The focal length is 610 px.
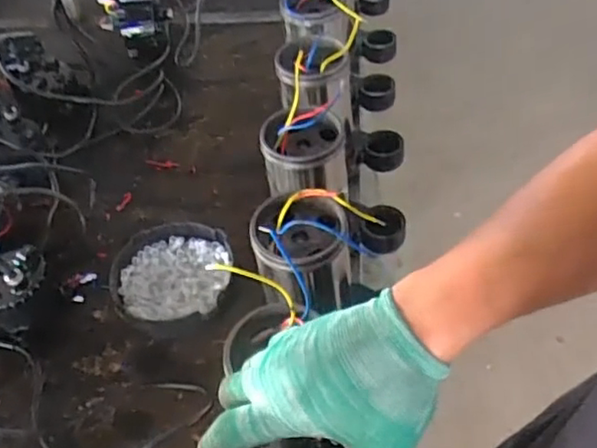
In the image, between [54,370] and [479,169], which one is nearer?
[54,370]

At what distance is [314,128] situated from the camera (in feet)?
2.161

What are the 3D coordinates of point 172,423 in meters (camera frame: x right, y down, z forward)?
(-0.133, 0.210, 0.638)

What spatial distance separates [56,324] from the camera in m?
0.724

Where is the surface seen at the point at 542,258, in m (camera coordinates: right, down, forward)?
(0.150, 0.021, 0.374)

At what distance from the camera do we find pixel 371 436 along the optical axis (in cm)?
35.7

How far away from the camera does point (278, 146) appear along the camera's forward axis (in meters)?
0.663

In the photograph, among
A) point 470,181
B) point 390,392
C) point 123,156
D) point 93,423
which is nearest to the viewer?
point 390,392

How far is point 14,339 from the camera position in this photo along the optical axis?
27.57 inches

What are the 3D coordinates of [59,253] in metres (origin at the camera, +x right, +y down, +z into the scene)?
(-0.310, 0.038, 0.781)

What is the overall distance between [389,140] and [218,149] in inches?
10.21

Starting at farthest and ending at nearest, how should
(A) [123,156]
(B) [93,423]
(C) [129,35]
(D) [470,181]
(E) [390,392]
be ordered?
1. (D) [470,181]
2. (C) [129,35]
3. (A) [123,156]
4. (B) [93,423]
5. (E) [390,392]

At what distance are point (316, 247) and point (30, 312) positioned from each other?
38.2 centimetres

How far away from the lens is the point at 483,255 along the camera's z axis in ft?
1.248

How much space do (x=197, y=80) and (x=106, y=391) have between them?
0.558m

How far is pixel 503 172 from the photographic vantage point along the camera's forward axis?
2.095 m

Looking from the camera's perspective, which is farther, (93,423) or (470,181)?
(470,181)

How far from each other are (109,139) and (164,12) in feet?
0.967

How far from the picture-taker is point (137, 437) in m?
0.627

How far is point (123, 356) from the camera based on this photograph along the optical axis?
692mm

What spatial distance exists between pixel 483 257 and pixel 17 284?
521mm

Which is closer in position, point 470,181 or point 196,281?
point 196,281

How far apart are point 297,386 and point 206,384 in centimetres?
32.3
